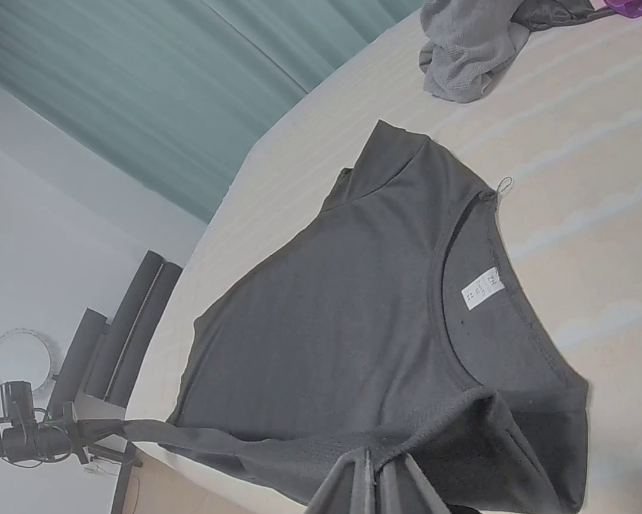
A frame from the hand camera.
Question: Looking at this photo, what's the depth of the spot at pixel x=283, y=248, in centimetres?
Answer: Somewhere near 50.4 centimetres.

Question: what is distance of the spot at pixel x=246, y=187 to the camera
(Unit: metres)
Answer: It's 1.135 metres away.

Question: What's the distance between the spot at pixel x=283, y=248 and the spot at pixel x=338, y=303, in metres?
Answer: Best guess: 0.213 metres.

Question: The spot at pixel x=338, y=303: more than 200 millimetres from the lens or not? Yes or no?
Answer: yes

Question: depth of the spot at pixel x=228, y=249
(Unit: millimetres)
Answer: About 819 millimetres from the camera.

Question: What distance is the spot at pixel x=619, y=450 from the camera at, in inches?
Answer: Somewhere near 3.5 inches.

